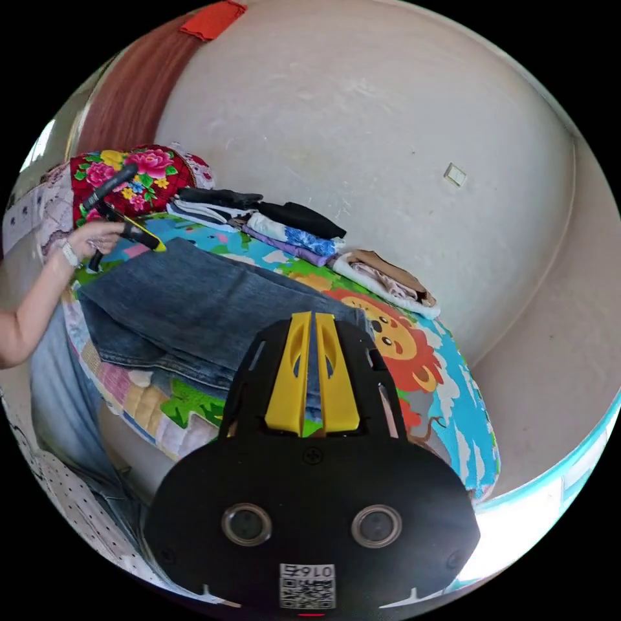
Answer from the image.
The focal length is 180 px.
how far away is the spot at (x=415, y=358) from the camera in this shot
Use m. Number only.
0.573

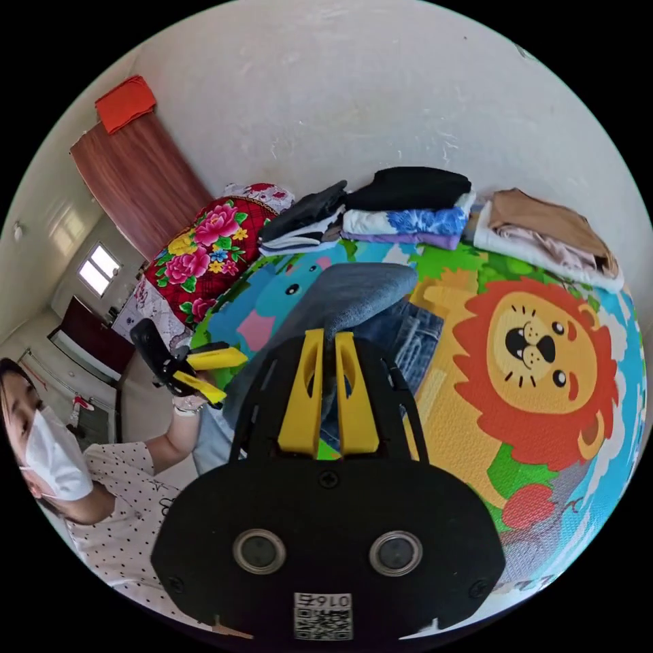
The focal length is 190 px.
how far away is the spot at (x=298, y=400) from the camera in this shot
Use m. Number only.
0.074

